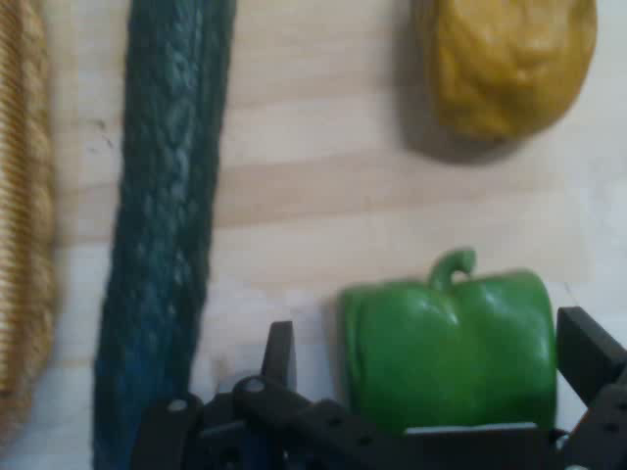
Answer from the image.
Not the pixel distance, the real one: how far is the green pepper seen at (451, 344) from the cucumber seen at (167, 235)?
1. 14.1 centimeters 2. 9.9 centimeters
2
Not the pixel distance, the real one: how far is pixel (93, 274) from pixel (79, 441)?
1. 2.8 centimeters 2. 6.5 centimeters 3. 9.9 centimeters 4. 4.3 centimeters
2
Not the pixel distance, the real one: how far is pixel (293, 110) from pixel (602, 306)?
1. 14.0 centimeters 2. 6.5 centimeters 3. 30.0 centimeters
1
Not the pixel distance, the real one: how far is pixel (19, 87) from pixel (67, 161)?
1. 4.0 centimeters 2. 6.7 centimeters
1
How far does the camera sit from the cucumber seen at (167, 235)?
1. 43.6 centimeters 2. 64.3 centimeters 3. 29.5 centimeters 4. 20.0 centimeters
4
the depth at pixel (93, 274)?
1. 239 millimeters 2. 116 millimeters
1
